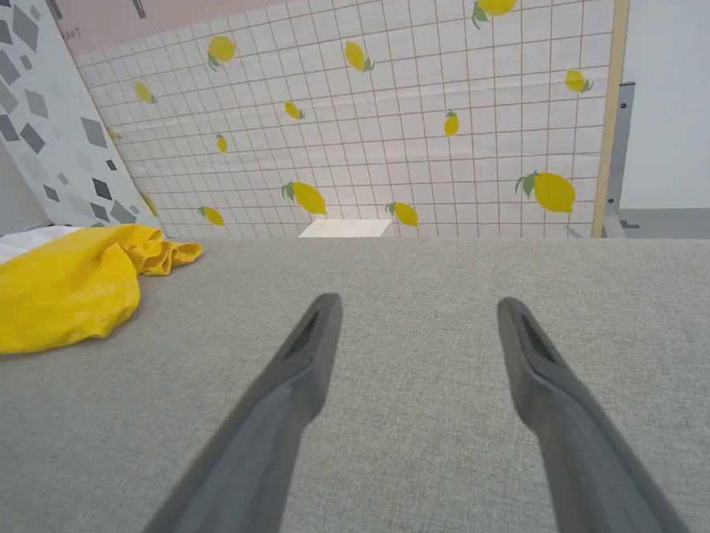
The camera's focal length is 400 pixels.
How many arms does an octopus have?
Eight arms

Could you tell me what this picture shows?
Two dark gripper fingers reach over a grey surface with crumpled yellow fabric on the left and a lemon-patterned, grid-lined backdrop behind.

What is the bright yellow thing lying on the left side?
It is a crumpled piece of yellow fabric.

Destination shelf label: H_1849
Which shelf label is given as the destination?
The destination shelf label is H_1849.

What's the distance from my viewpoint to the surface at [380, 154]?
87.7 cm

